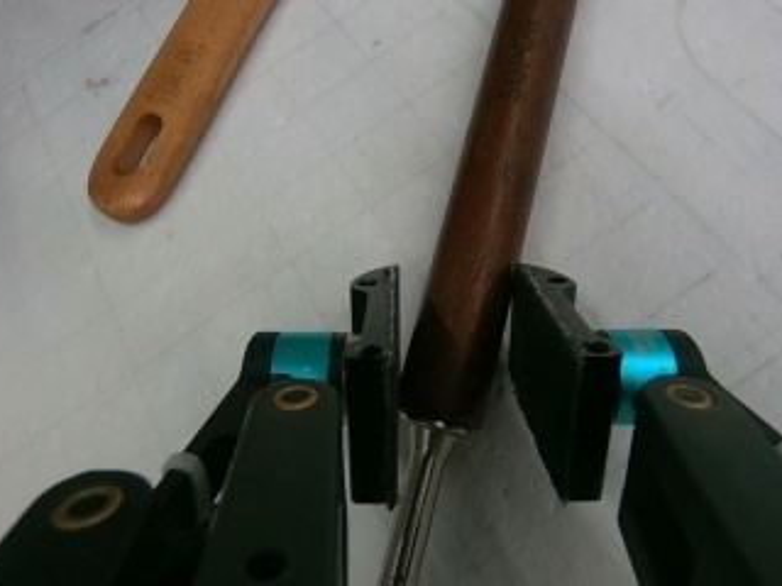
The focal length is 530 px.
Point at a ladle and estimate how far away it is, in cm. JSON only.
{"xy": [482, 220], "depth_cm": 9.3}
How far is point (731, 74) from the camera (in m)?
0.120
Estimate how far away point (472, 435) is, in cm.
10.7
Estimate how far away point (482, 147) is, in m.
0.098
